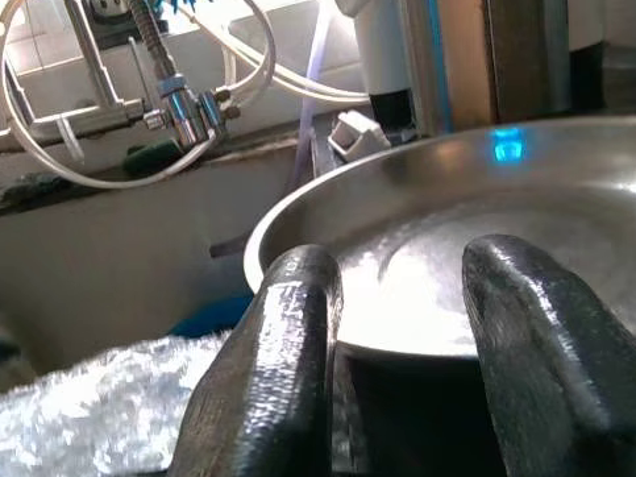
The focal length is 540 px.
Query: Pick the farther one: the surface at (300, 229) or the surface at (50, 207).
Result: the surface at (50, 207)
Query: Under 0.34 m from the camera, the surface at (86, 103)?
Result: no
Query: Tell me how far into the scene the surface at (179, 365) sits, measured from the camera.
Result: about 0.174 m
Query: how far is the surface at (179, 365) from the surface at (296, 216) in real life
Result: about 0.094 m
